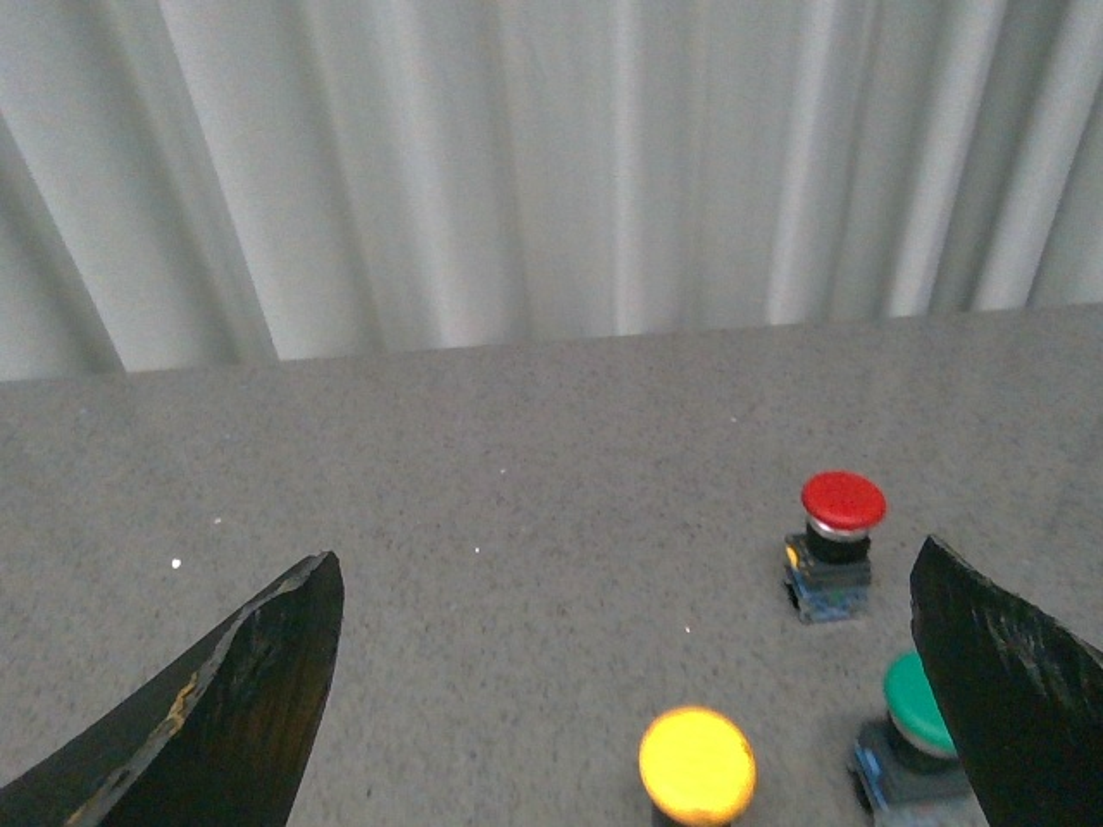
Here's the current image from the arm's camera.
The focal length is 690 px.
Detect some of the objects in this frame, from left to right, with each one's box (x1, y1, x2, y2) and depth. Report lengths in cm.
- yellow round button: [639, 706, 757, 827], 22.6 cm
- red round button: [801, 470, 888, 532], 31.7 cm

